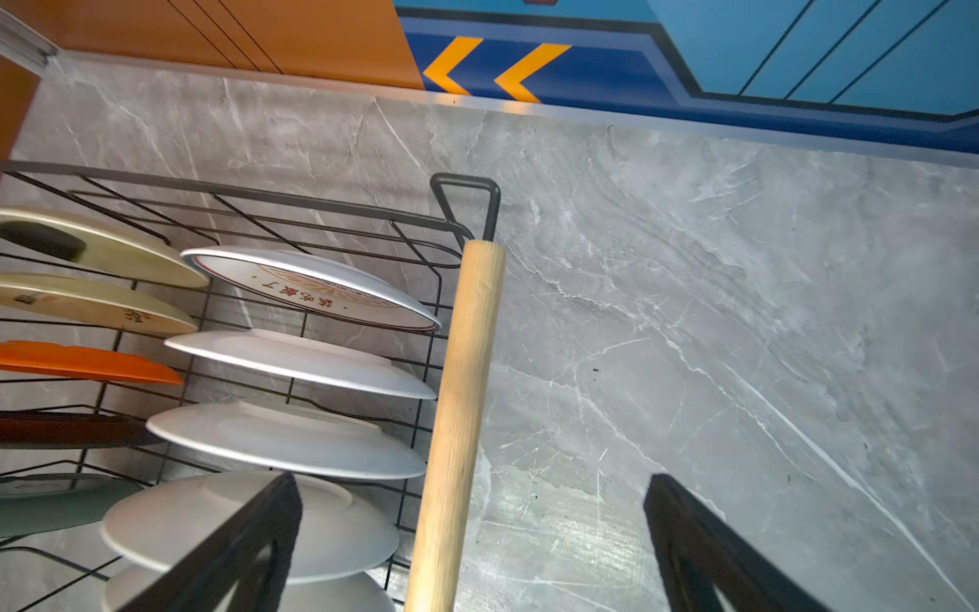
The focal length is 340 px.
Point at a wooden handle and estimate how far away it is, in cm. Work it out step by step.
Pixel: (436, 557)
Edge pixels: (434, 424), (479, 431)
Size in pixels = √((479 − 434)² + (431 − 424)²) = 46 px
Physical size ≈ 1.7 cm
Depth = focal length × physical size ÷ size in pixels = 340 × 1.7 ÷ 46 = 12.6 cm
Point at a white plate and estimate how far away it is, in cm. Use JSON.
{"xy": [164, 519], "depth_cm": 19.2}
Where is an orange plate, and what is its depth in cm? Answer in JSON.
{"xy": [73, 364], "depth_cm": 26.3}
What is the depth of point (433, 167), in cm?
37.1
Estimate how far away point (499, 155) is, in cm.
36.1
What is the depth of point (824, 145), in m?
0.316
